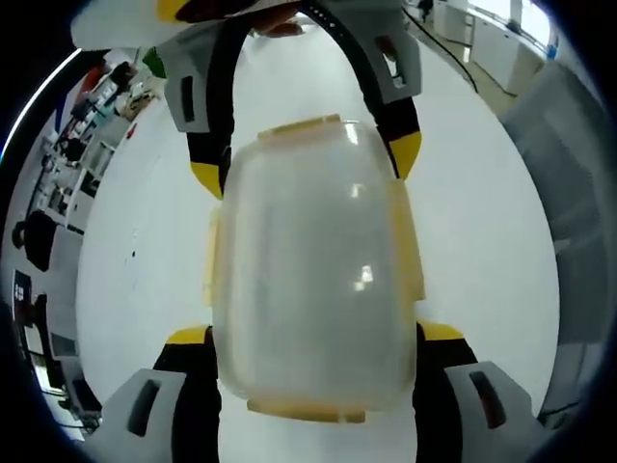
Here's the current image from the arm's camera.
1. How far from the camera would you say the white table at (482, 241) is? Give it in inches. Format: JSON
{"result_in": 5.5}
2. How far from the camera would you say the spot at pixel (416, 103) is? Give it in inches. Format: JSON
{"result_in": 8.2}
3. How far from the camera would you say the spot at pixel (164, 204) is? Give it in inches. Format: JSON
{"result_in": 9.8}
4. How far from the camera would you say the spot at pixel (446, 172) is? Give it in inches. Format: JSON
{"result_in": 6.7}
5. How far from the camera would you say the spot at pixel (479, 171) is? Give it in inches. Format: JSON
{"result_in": 6.3}
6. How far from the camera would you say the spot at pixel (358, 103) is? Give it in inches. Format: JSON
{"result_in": 8.9}
